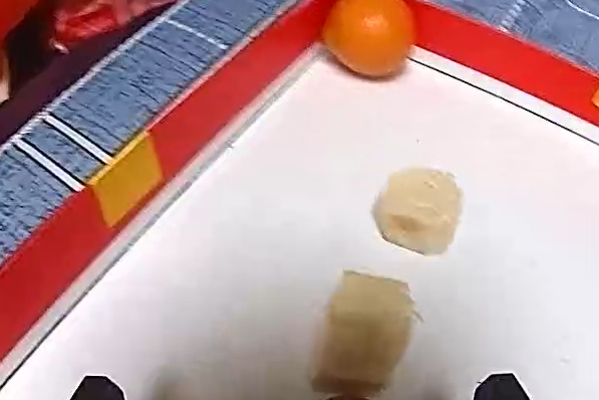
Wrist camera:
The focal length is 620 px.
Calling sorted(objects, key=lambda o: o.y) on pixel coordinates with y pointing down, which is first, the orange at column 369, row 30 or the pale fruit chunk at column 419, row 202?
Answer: the orange
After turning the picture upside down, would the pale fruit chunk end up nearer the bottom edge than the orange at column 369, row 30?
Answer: no
